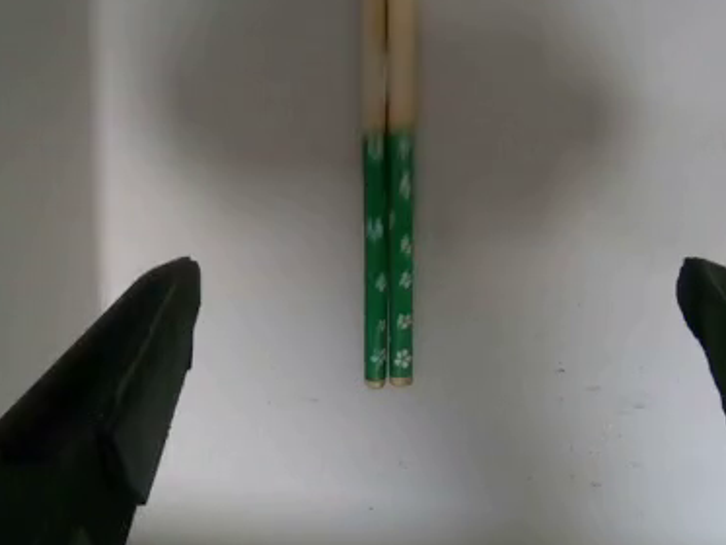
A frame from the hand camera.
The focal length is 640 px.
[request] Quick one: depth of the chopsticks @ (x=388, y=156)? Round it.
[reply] 19 cm.
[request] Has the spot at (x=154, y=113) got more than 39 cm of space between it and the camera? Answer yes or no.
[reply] No.
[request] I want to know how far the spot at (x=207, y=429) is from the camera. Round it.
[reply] 22 cm.
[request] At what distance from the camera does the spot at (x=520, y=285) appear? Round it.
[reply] 19 cm.
